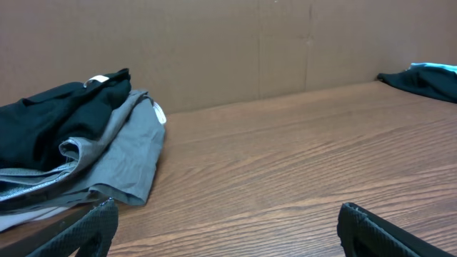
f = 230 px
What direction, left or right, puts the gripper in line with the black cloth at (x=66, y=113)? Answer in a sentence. Horizontally, the black cloth at (x=66, y=113) is offset from the gripper to the left.
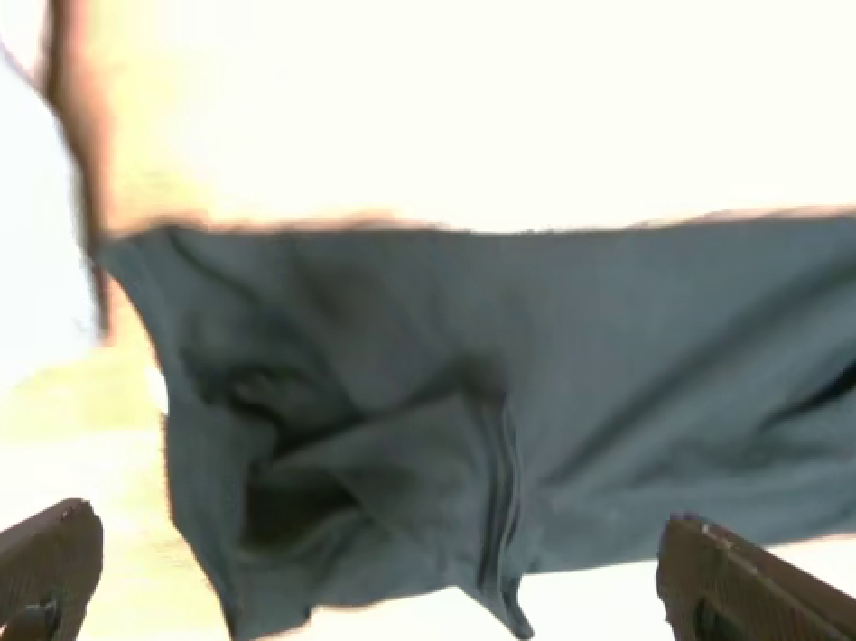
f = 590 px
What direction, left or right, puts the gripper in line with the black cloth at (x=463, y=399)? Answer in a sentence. Horizontally, the black cloth at (x=463, y=399) is offset from the gripper to the right.
